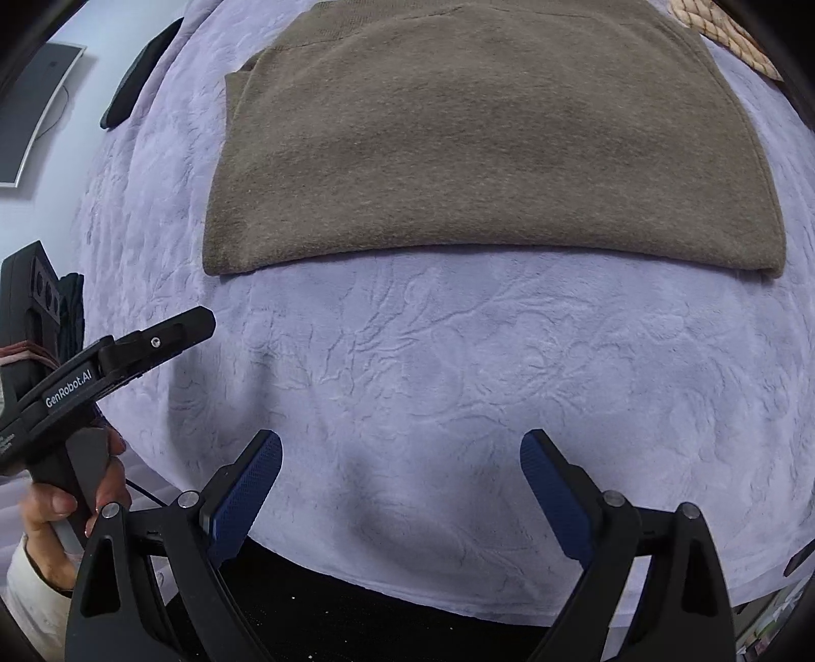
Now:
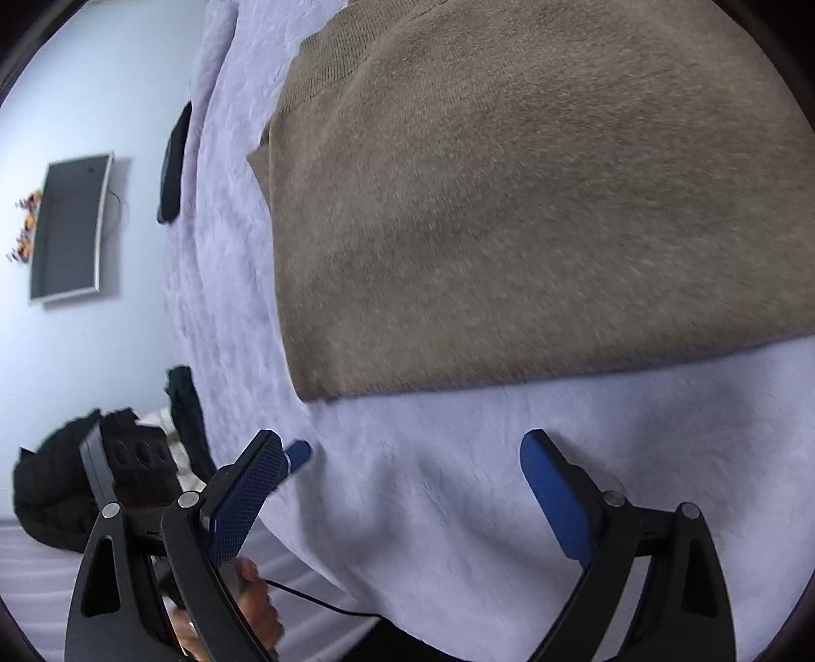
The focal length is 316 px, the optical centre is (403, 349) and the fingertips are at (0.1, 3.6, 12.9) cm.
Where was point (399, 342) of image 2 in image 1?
[305, 216]
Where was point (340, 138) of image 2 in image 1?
[313, 78]
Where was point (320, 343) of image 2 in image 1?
[237, 223]
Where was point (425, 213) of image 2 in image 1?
[355, 134]
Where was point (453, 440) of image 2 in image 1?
[328, 300]
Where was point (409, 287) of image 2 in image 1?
[326, 180]
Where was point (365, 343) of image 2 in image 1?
[277, 219]
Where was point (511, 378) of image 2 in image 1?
[384, 242]
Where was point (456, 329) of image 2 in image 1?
[352, 207]
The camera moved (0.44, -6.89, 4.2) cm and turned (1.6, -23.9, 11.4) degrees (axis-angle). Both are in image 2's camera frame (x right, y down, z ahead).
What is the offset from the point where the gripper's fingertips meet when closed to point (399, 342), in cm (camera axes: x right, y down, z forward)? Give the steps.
Same point in image 1: (305, 216)
Lens distortion: too large to triangulate
Depth ≈ 15.3 cm
Right of the camera = (x − centre x) × depth / focal length = (399 − 403) × 15.3 / 316 = -0.2 cm
Down from the camera = (y − centre y) × depth / focal length = (342 − 349) × 15.3 / 316 = -0.3 cm
From the fingertips = (right, down, depth) − fingertips = (-0.2, -0.3, 15.3) − (0.1, 3.6, 12.9) = (-0.3, -3.9, 2.4) cm
If I closed now, would that point be between the fingertips? no
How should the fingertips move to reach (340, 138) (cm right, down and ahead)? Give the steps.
Same point in image 1: (313, 78)
Lens distortion: too large to triangulate
Depth ≈ 15.8 cm
Right of the camera ≈ -3.9 cm
Down from the camera ≈ -12.8 cm
From the fingertips = (right, down, depth) − fingertips = (-3.9, -12.8, 15.8) − (0.1, 3.6, 12.9) = (-4.0, -16.4, 2.9) cm
If I closed now, would that point be between the fingertips? no
